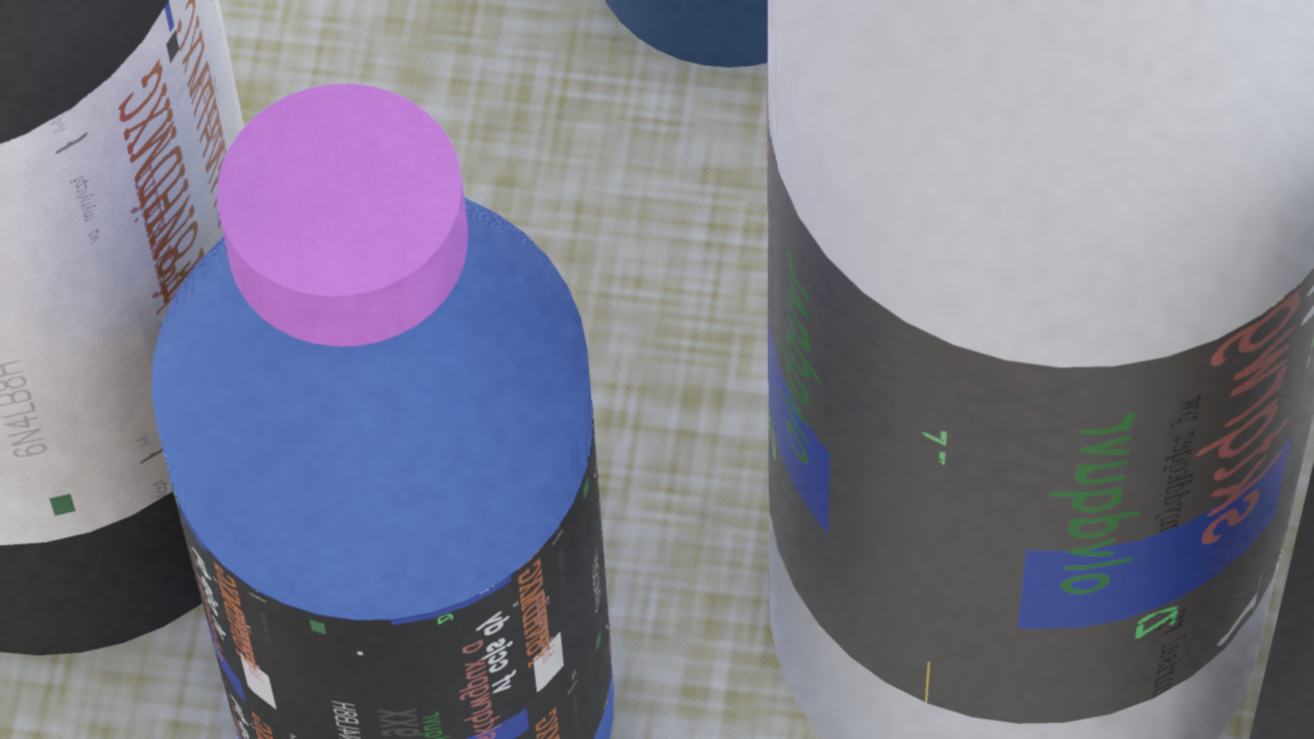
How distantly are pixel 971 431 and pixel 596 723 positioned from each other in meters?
0.122

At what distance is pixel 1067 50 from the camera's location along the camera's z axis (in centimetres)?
52.0

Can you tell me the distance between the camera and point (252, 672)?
648mm

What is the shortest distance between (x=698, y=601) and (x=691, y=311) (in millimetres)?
51

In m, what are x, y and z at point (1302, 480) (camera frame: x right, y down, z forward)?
(0.101, 0.017, 0.725)

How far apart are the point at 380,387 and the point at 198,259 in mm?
70

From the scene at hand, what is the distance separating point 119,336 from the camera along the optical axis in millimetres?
639

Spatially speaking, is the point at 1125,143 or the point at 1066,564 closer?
the point at 1125,143

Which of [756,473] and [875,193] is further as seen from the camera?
[756,473]

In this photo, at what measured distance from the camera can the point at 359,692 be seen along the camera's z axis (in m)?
0.635

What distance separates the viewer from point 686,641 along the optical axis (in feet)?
2.345

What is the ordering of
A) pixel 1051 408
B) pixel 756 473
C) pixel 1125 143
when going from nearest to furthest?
pixel 1125 143
pixel 1051 408
pixel 756 473

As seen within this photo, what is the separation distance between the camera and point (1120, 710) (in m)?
0.664

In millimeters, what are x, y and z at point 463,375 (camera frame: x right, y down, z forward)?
(-24, 1, 588)

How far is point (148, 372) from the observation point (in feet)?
2.140

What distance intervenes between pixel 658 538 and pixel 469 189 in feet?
0.229

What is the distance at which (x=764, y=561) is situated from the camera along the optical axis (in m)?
0.721
